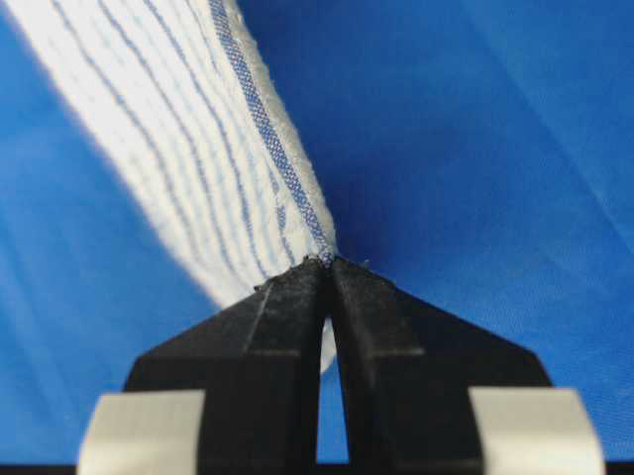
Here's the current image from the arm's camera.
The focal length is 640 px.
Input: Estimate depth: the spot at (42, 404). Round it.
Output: Roughly 30 centimetres
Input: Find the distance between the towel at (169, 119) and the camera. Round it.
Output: Roughly 29 centimetres
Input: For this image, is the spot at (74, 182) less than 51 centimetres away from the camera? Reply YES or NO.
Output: YES
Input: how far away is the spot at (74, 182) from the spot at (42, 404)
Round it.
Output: Roughly 11 centimetres
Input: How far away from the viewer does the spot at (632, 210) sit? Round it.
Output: Roughly 28 centimetres
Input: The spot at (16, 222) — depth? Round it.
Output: Roughly 31 centimetres
